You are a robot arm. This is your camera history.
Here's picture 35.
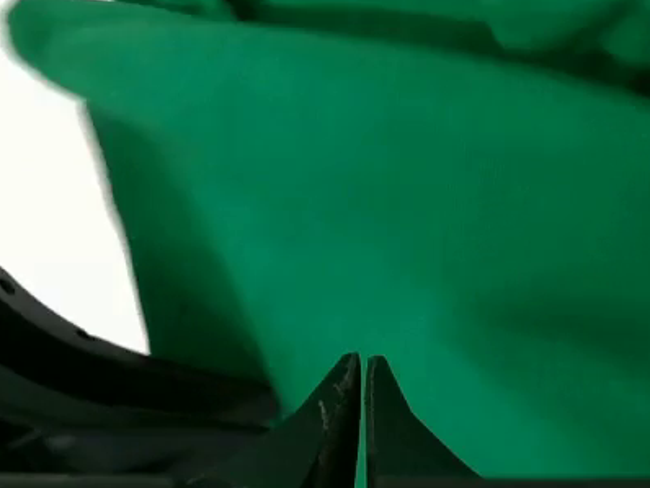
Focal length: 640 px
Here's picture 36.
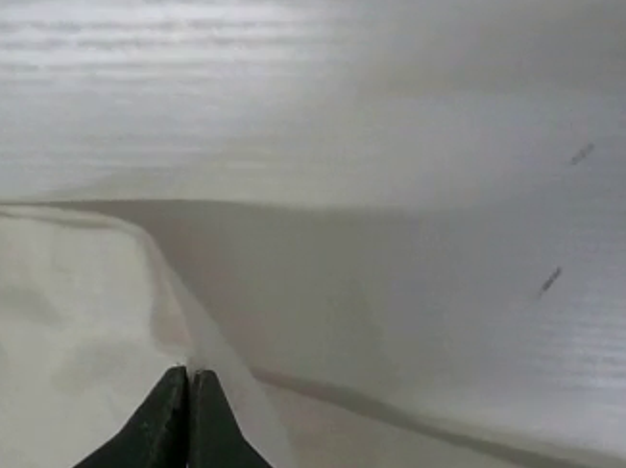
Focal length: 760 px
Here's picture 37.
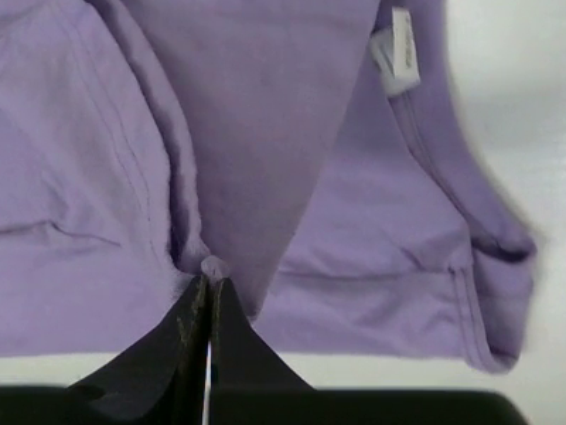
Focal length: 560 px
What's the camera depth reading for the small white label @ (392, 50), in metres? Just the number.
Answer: 0.215
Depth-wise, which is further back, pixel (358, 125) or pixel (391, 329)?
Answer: pixel (391, 329)
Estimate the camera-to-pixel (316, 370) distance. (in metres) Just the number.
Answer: 0.320
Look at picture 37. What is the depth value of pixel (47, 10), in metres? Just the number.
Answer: 0.255
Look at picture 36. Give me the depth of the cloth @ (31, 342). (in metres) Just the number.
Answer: 0.240
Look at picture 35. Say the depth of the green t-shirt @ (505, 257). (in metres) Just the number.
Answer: 0.151
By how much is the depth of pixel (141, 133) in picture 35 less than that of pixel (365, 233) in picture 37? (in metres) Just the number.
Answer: 0.073
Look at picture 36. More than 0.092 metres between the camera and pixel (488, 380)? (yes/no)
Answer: Yes.
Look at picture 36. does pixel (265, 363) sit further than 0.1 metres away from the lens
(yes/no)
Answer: Yes.
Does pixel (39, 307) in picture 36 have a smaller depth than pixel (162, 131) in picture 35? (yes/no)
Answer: No.
